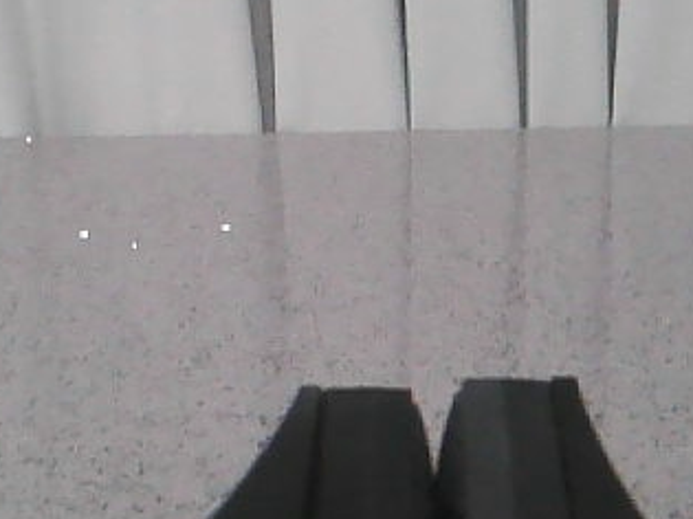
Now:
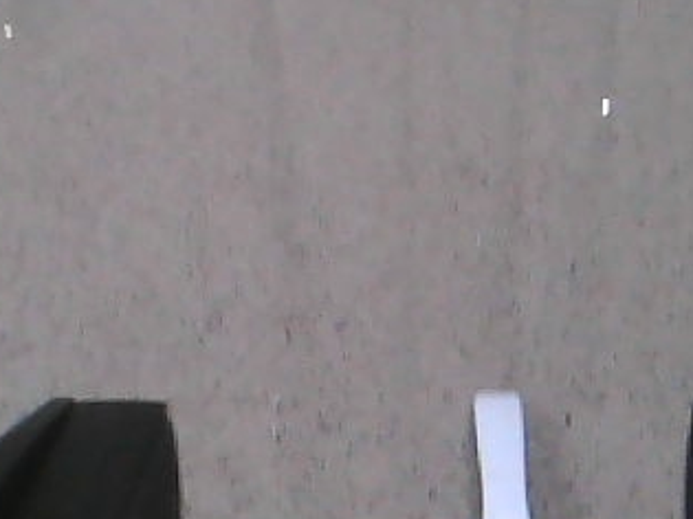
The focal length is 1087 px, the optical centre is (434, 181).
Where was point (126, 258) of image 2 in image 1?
[117, 313]
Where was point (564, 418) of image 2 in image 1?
hidden
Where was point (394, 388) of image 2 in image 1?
hidden
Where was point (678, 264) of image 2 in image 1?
[676, 321]
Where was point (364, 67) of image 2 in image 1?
[364, 187]
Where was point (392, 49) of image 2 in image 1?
[393, 176]
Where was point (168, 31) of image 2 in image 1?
[177, 163]
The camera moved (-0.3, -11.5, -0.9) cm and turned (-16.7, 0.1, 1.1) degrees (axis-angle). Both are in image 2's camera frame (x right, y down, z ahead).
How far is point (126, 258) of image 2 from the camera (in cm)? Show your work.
In image 1: (117, 313)
Lens distortion: small
Without the rotation = (117, 313) rotated by (16.7, -0.1, -1.1) degrees = (112, 0)
Parallax in y = 0 - 258 = -258 px
Pixels from centre = 0 - 181 = -181 px
Depth = (focal length · move down - pixels from centre · move ahead) / parallax = (1087 · (-11.5) - (-181) · (-0.9)) / (-258) = (-12500.5 - 162.9) / (-258) = -12663.4 / (-258) = 49.1 cm
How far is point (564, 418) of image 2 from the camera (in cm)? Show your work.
In image 1: hidden, so can't triangulate
Estimated depth ≈ 40.3 cm
